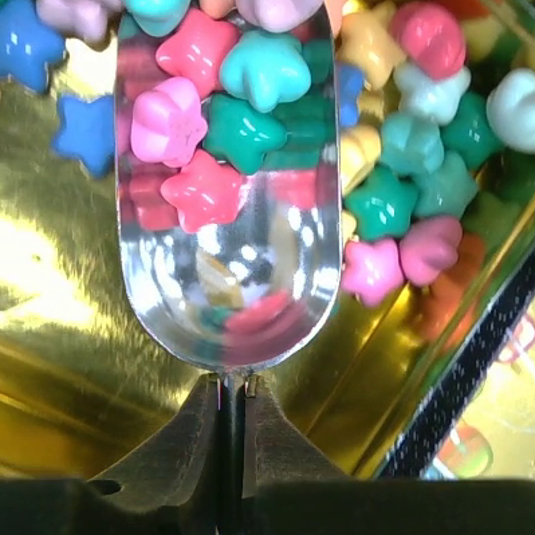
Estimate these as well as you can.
The pink candy at x=169, y=126 has a width of 0.02 meters.
In camera coordinates, the scoop has a depth of 0.14 meters.
The camera depth at the pink candy at x=169, y=126 is 0.13 meters.
